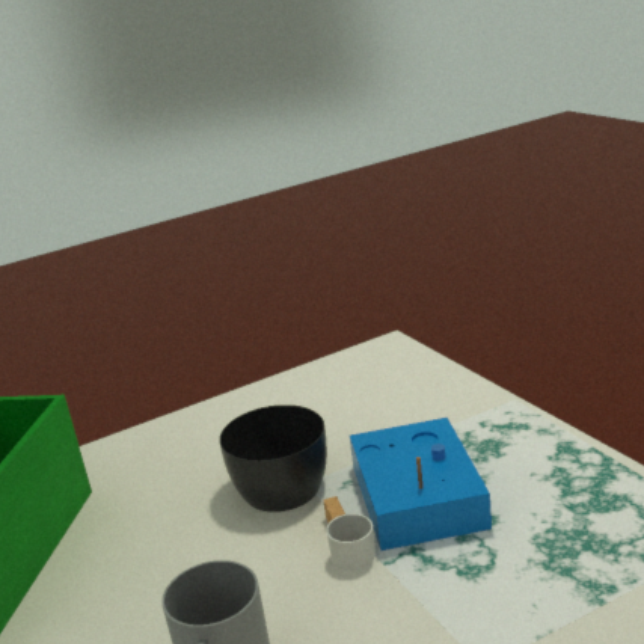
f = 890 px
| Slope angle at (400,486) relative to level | 0 degrees |
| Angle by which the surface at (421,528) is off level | 90 degrees |
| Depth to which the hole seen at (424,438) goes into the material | 0.005 m |
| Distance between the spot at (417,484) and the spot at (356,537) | 0.094 m |
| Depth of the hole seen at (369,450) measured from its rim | 0.003 m |
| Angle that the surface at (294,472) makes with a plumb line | 4 degrees |
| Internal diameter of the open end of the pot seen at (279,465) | 0.133 m |
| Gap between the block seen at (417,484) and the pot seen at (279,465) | 0.033 m |
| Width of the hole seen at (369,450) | 0.027 m |
